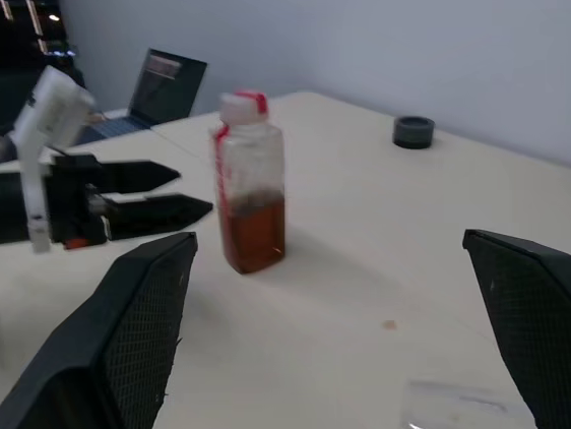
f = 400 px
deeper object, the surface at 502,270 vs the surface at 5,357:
The surface at 5,357.
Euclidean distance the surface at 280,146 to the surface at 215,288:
136 millimeters.
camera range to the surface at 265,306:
338 millimeters.
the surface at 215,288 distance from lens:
358 millimeters.
